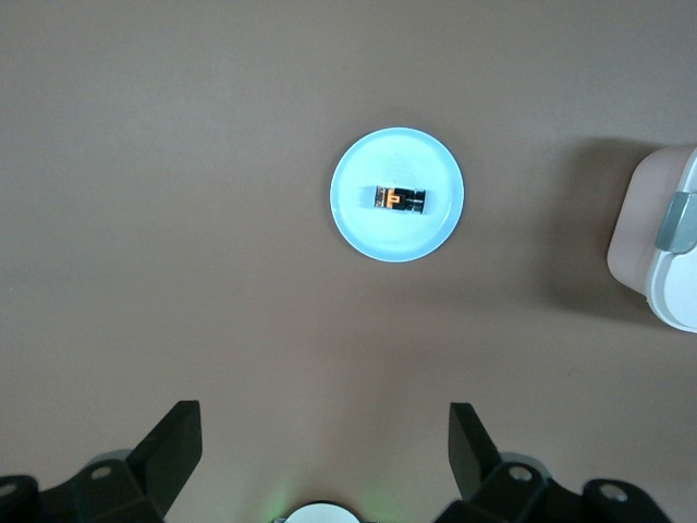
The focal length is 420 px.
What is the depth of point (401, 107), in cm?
57.6
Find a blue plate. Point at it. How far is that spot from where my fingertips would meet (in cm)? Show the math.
Where the fingertips would meet: at (325, 425), depth ~ 16.4 cm
Blue plate: at (398, 157), depth ~ 58.6 cm
Forward = object depth - fingertip depth = 58.6 - 16.4 = 42.2 cm
Right of the fingertips ~ 7.4 cm
Down from the fingertips ~ -21.3 cm
Straight-line distance = sqrt(forward**2 + right**2 + down**2) = sqrt(42.2**2 + 7.4**2 + (-21.3)**2) = 47.8 cm
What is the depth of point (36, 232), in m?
0.624
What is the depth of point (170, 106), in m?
0.579
